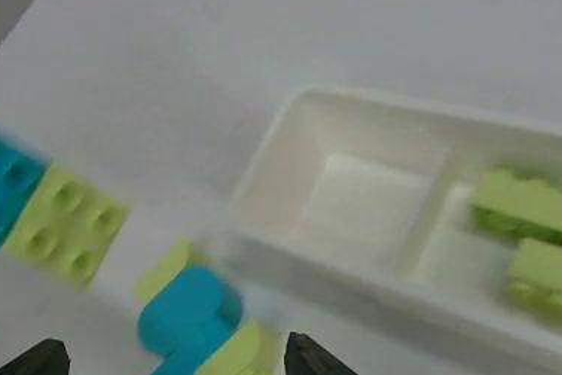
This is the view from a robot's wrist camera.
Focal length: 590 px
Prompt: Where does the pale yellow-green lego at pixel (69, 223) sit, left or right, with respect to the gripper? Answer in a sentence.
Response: Relative to the end effector, the pale yellow-green lego at pixel (69, 223) falls on the left.

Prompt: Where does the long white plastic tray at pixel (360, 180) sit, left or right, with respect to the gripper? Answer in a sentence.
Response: Relative to the end effector, the long white plastic tray falls on the right.

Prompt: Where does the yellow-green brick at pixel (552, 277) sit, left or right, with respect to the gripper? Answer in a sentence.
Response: Relative to the end effector, the yellow-green brick at pixel (552, 277) falls on the right.

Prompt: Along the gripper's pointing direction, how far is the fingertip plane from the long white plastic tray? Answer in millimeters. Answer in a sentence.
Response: Moving straight along its axis, the tool tip reaches the level of the long white plastic tray after 190mm.

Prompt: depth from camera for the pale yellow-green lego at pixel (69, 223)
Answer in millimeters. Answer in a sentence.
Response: Relative to the camera, the pale yellow-green lego at pixel (69, 223) sits at a depth of 181mm.

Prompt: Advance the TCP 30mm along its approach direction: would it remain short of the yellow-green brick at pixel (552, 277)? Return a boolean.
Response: True

